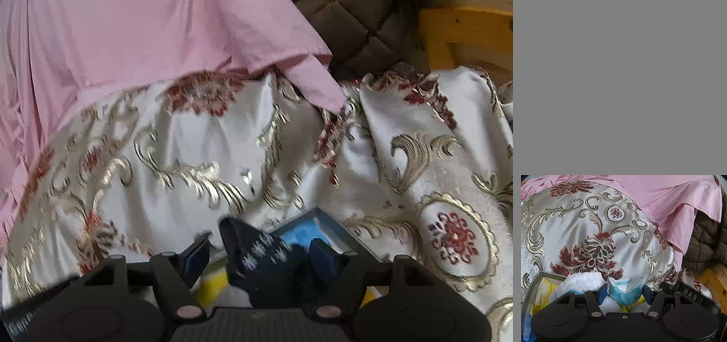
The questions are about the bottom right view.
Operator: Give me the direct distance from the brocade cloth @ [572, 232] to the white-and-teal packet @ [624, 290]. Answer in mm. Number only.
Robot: 157
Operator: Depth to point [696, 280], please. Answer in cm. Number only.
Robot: 37.6
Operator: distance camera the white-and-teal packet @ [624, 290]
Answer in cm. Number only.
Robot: 13.7
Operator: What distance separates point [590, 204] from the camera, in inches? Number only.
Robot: 8.1
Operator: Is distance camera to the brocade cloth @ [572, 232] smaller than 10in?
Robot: yes
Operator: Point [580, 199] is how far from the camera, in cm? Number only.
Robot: 19.2
